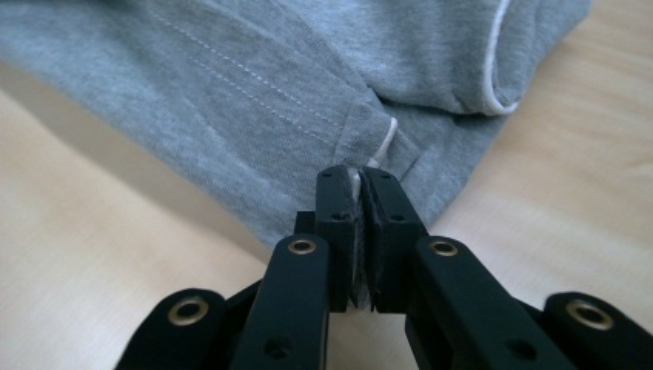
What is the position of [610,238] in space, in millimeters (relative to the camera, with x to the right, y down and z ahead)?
(97, 18, 114)

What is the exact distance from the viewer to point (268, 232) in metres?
0.097

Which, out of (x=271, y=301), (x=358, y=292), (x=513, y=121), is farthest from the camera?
(x=513, y=121)

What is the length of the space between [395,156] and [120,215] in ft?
0.320

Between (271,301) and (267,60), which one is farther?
(267,60)

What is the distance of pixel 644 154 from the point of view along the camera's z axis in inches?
5.12

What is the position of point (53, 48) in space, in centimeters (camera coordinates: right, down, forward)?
(-11.1, -5.5, 13.5)

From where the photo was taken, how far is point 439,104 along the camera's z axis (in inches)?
4.83

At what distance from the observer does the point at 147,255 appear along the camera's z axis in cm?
10.9

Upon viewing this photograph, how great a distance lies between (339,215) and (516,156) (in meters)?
0.088

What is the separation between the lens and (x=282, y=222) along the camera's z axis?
9.8 centimetres

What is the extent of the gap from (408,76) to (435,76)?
11 mm

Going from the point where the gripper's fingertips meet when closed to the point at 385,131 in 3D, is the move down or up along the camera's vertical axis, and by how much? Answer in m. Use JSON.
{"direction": "up", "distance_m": 0.024}

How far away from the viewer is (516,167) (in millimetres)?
127

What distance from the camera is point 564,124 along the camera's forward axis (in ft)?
0.451

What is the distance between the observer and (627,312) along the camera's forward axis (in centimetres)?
10.2

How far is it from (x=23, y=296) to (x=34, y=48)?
0.098m

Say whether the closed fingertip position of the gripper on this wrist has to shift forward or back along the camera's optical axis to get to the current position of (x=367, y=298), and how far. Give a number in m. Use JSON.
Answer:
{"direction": "back", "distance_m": 0.024}

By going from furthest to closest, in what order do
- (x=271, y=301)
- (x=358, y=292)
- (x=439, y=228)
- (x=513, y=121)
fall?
(x=513, y=121)
(x=439, y=228)
(x=358, y=292)
(x=271, y=301)

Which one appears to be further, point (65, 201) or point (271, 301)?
point (65, 201)

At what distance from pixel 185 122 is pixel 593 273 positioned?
0.479 ft

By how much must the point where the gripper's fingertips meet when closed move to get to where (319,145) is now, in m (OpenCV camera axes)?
(-0.011, -0.020, 0.001)

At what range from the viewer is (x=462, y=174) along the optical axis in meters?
0.110

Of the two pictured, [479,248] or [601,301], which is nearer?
[601,301]

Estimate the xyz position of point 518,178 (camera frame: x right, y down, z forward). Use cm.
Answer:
(7.2, -0.3, 12.5)

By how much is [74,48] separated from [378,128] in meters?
0.128

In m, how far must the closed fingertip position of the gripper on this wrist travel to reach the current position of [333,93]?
0.041
